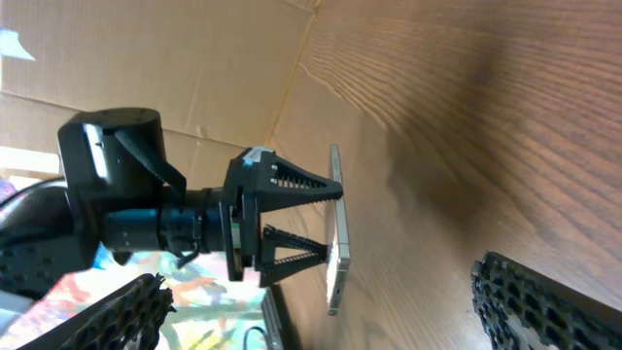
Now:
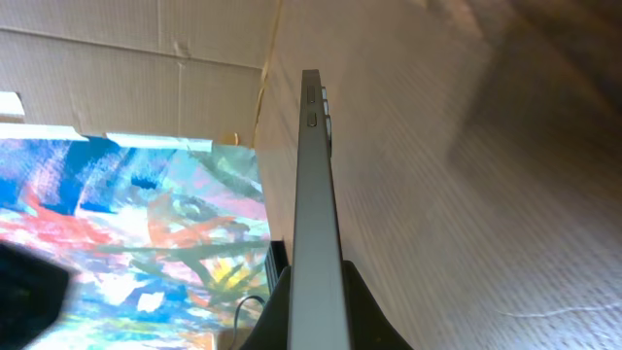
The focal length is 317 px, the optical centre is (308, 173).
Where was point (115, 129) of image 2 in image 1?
hidden
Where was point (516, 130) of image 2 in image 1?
[430, 190]
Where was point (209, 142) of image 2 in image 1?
hidden
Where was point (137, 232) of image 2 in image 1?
hidden
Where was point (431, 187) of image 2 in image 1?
[394, 221]
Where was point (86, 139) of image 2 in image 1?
hidden
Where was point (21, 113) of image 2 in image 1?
[56, 172]
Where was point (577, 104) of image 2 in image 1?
[450, 179]
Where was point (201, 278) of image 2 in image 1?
[170, 346]
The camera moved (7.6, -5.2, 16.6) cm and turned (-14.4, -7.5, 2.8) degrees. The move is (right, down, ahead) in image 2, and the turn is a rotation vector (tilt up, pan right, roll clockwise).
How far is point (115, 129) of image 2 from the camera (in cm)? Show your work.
In image 1: hidden, so can't triangulate
Depth by eye ≈ 72.0 cm
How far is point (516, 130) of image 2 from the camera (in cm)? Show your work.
In image 1: (430, 190)
Lens distortion: small
Corrected for the turn = (430, 190) rotated by (14.4, 7.5, -2.8) degrees = (483, 100)
Shift in x = 483 - 516 = -33 px
Pixels from centre = 483 - 308 = 175 px
Depth = (focal length × move right - pixels from centre × move ahead) / shift = (317 × 7.6 - 175 × 16.6) / (-33) = (2409.2 - 2905) / (-33) = -495.8 / (-33) = 15.0 cm
